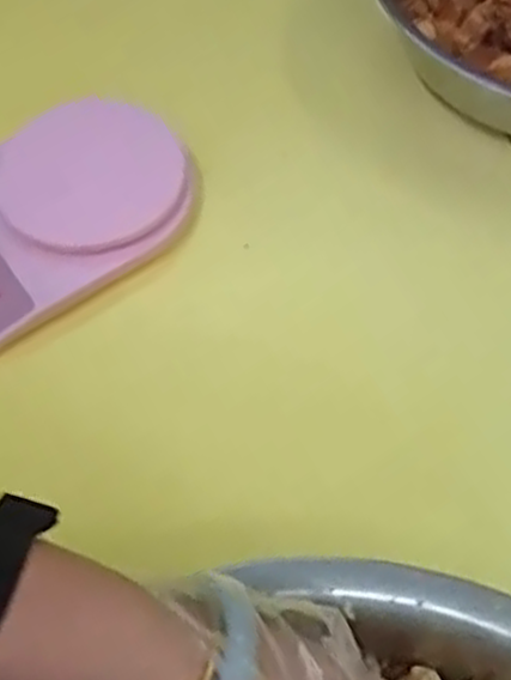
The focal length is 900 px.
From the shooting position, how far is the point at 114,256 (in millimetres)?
638

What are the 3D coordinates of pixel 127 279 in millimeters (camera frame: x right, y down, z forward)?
(-91, -44, 640)

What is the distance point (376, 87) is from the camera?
717mm

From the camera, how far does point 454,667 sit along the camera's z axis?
16.35 inches

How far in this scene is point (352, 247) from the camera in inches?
26.11

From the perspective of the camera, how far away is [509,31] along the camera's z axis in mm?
706

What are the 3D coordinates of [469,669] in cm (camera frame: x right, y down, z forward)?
(9.5, 14.5, 41.3)

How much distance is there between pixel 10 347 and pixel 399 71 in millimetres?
371

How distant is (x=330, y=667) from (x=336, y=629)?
0.023 m

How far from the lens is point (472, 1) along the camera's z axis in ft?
2.392

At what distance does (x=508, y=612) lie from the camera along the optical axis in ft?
1.299

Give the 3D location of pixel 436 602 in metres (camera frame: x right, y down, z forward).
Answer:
(0.078, 0.113, 0.402)

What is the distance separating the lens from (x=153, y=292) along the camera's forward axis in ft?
2.097

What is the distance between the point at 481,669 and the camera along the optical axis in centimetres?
41.3
